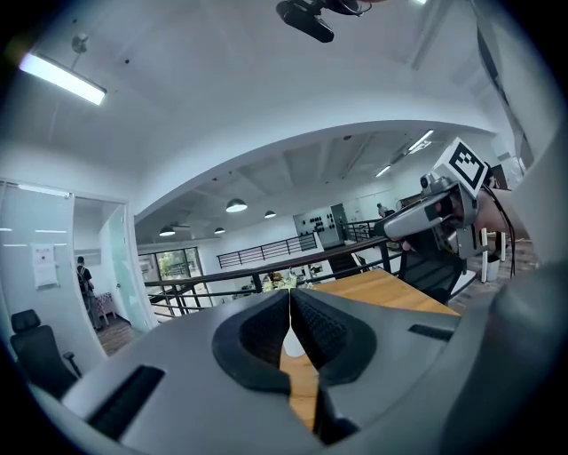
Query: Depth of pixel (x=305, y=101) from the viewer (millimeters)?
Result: 1178 millimeters
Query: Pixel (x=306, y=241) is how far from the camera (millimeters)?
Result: 7446 millimeters
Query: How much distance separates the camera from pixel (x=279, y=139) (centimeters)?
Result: 120.6 centimeters
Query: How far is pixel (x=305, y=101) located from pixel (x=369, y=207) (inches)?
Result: 301.2 inches
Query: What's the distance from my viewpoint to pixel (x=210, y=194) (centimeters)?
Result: 459.7 centimeters
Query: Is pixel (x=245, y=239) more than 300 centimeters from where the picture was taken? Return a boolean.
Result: true
